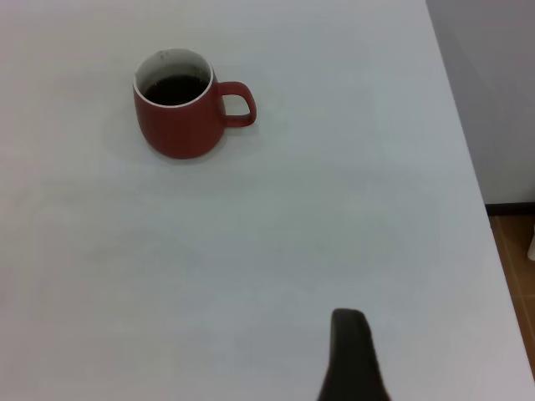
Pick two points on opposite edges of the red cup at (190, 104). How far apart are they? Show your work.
True size ≈ 11.6 cm
Edges: (157, 52), (216, 144)
Size in the image = sqrt((216 - 157)^2 + (144 - 52)^2) = 109 px
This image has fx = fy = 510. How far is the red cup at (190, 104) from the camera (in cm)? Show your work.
Distance = focal length * true size / size in the image = 510 * 11.6 / 109 = 54.3 cm
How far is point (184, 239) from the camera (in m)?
0.52
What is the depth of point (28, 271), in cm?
50.2
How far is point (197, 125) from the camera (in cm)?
52.7
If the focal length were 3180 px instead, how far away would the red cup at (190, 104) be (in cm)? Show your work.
Distance = focal length * true size / size in the image = 3180 * 11.6 / 109 = 338.4 cm
